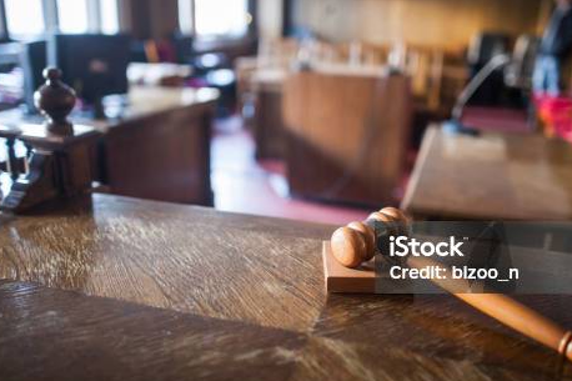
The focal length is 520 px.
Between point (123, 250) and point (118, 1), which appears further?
point (118, 1)

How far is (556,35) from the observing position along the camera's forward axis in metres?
6.13

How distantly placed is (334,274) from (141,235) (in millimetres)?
464

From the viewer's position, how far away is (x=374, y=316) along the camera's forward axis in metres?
0.85

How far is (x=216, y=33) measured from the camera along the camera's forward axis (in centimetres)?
931

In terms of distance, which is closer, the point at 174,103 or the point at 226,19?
the point at 174,103

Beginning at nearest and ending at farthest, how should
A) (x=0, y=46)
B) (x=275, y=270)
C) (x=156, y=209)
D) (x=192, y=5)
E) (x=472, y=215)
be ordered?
(x=275, y=270), (x=156, y=209), (x=472, y=215), (x=0, y=46), (x=192, y=5)

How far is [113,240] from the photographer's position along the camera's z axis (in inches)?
44.1

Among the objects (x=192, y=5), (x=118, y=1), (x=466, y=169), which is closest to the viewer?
(x=466, y=169)

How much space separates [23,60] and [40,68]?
81 millimetres

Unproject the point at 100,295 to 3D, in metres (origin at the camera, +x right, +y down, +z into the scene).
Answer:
(-0.32, 0.18, 0.91)

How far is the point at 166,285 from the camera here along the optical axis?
0.94 metres

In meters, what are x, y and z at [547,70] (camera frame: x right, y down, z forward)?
(3.35, -1.53, 6.47)

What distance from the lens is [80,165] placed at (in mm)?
1405

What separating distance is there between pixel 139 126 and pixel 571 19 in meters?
5.62

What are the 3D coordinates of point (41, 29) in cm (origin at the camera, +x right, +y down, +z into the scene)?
(-272, -180, 584)

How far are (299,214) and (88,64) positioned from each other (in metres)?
1.85

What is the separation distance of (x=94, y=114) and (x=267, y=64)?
13.4 ft

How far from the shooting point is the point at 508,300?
2.61 feet

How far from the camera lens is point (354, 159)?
402 cm

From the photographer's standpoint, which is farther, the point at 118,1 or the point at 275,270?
the point at 118,1

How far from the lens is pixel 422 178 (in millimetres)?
2044

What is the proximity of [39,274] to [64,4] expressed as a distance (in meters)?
6.00
